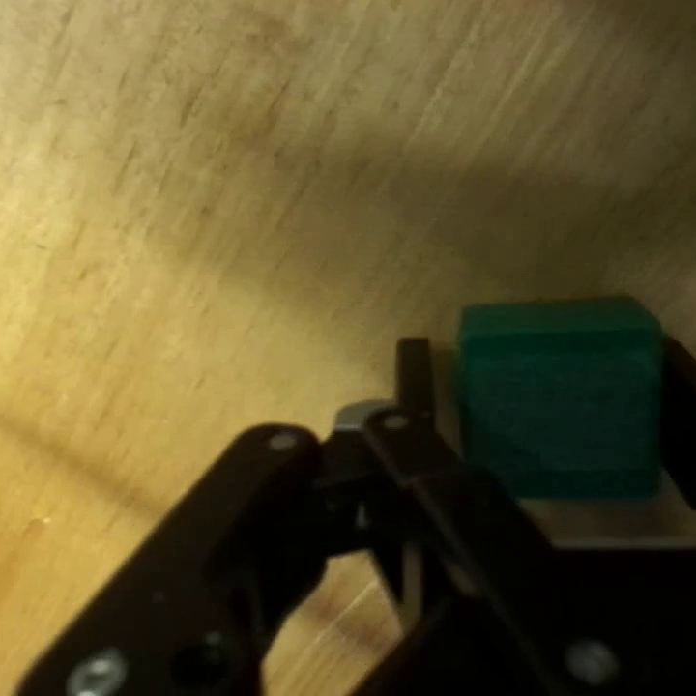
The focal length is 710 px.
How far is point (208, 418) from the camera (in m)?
0.19
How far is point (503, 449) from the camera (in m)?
0.15
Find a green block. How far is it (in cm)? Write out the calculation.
Pixel: (563, 406)
Endpoints: (457, 396), (659, 400)
Apparent size = sqrt((659 - 457)^2 + (400 - 396)^2) = 202 px
Real size ≈ 4.1 cm
Distance = focal length * real size / apparent size = 710 * 4.1 / 202 = 14.4 cm
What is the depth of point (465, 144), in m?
0.16
